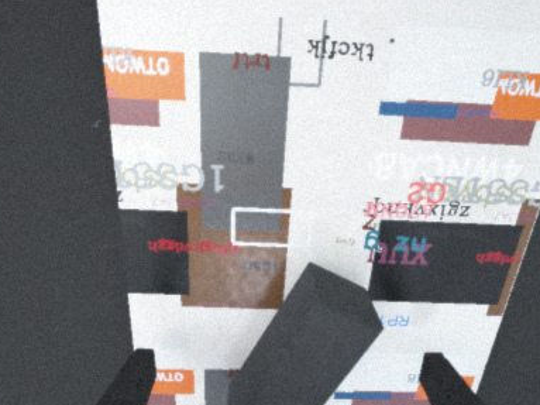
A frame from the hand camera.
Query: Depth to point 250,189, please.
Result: 14cm
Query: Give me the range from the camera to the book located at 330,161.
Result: 14cm
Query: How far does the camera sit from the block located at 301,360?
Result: 13cm
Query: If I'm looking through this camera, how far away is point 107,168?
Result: 14cm
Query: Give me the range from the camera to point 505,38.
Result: 12cm
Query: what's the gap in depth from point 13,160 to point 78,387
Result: 3cm
